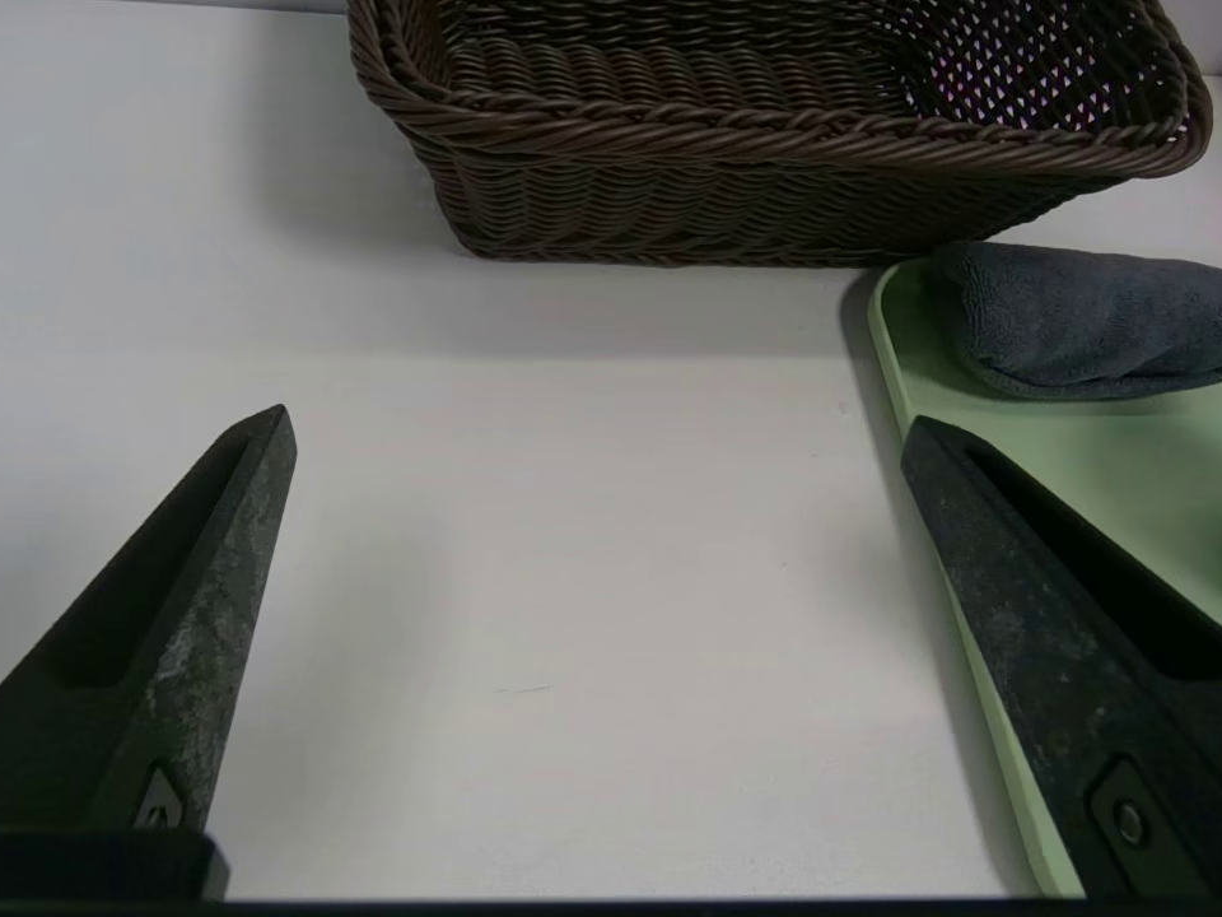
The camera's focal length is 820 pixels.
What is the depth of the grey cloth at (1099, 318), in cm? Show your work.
Physical size: about 5.7 cm
Edges: (1092, 399), (1106, 254)
Apparent size = sqrt((1106 - 1092)^2 + (399 - 254)^2) = 146 px
Depth = focal length * physical size / apparent size = 820 * 5.7 / 146 = 32.0 cm
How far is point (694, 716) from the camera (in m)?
0.262
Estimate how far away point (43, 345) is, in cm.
30.2
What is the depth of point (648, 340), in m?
0.334
